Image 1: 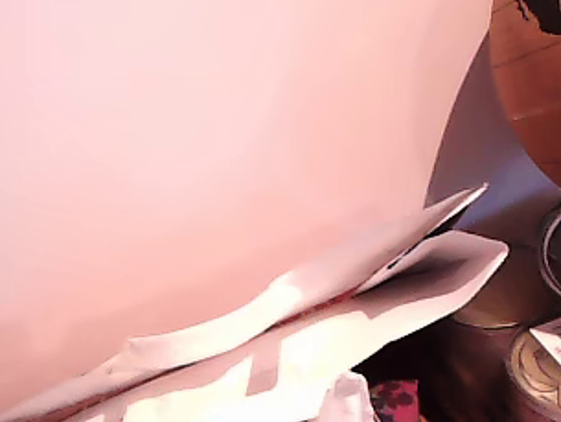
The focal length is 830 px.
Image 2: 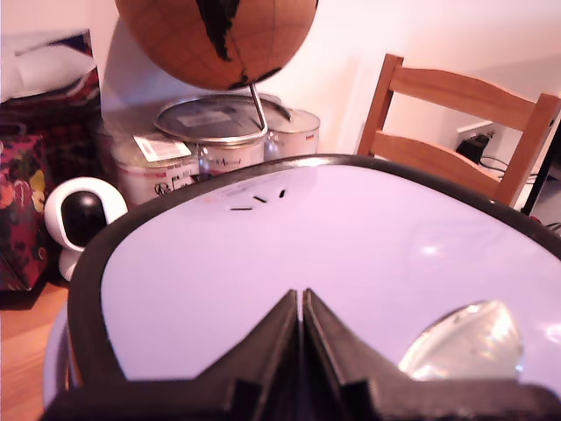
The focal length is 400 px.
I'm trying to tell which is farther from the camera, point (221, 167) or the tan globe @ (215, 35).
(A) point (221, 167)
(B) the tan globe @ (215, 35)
(A)
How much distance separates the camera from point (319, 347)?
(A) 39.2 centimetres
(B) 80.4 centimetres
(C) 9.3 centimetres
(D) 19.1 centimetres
(C)
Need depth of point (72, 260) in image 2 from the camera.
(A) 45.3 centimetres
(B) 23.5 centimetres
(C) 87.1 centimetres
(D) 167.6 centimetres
(A)
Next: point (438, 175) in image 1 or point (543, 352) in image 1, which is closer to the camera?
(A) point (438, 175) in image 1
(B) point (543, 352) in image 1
(B)
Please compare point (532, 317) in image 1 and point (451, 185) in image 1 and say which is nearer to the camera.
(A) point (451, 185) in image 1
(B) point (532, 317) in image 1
(B)
